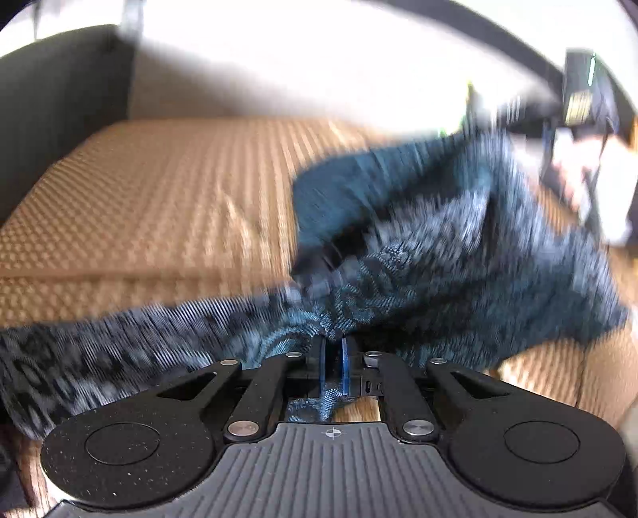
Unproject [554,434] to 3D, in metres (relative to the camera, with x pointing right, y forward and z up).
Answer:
(0.052, 0.045, -0.038)

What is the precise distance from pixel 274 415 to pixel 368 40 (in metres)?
0.78

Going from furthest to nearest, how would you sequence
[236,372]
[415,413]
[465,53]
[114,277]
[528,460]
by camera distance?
[465,53], [114,277], [236,372], [415,413], [528,460]

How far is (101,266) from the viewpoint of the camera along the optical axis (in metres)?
0.25

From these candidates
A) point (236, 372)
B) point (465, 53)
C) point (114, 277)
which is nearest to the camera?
point (236, 372)

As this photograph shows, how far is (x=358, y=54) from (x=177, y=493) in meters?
0.79

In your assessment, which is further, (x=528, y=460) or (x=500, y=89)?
(x=500, y=89)

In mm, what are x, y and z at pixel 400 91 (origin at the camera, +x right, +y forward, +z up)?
(184, 642, 457)

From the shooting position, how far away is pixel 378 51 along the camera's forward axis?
57.5cm

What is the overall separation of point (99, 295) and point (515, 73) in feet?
3.39

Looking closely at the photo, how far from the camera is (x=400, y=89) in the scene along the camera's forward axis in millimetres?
638

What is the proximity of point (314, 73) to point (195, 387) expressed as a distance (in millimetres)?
743

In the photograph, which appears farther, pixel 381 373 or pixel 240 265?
pixel 240 265

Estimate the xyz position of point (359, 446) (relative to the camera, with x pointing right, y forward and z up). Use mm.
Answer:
(7, 54, -37)

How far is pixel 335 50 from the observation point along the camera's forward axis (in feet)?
1.88

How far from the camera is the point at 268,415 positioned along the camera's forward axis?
65 millimetres

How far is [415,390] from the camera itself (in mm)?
75

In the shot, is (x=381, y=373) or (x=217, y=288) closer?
(x=381, y=373)

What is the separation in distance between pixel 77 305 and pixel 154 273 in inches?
3.60

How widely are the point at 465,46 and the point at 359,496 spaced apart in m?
0.89

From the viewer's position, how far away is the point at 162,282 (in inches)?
10.11

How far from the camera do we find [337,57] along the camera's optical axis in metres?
0.59

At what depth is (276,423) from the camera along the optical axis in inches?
2.48
